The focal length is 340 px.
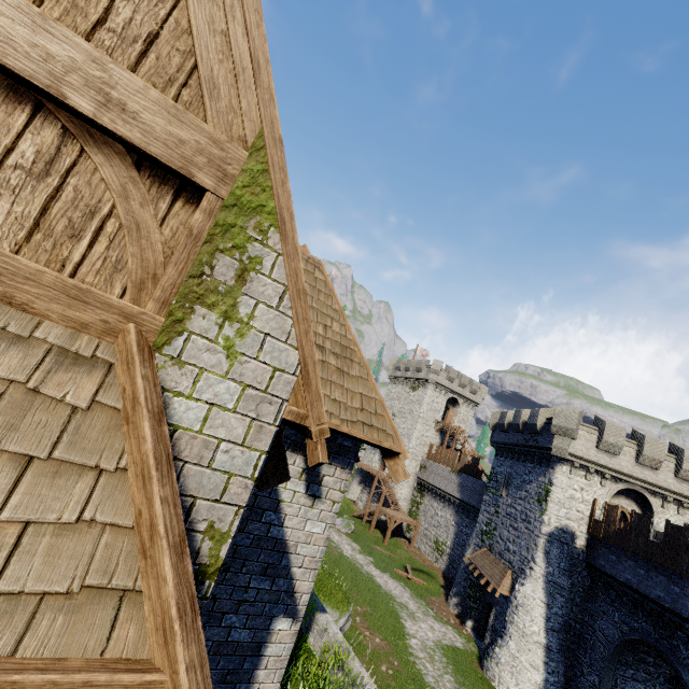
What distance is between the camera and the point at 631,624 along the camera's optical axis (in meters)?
17.8

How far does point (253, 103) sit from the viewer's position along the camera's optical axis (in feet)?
7.84

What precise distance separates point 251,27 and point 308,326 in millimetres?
2085

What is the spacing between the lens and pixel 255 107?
239 cm

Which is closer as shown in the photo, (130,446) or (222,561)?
(130,446)

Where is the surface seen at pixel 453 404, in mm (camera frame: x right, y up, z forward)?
(16405, -8970, 51719)

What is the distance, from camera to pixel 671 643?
15.8m

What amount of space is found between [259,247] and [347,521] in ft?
139

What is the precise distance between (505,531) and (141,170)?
31.2m

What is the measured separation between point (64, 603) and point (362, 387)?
5.13 m

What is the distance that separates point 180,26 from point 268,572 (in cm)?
647

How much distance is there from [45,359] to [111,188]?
1053 millimetres

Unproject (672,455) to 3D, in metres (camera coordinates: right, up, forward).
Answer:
(21.31, -7.24, 22.39)

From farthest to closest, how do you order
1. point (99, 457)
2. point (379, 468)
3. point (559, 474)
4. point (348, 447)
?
point (379, 468) → point (559, 474) → point (348, 447) → point (99, 457)

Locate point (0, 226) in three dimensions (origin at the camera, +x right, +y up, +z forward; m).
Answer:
(-1.81, 0.62, 1.82)

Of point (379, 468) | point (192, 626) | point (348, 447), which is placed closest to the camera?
point (192, 626)

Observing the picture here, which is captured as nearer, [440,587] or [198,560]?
[198,560]

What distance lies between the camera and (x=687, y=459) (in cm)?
2183

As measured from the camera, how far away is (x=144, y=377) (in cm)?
188

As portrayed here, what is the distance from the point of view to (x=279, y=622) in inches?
215

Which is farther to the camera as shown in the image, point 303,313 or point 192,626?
point 303,313

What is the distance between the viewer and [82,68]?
1922mm

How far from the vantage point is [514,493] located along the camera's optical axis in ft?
87.1
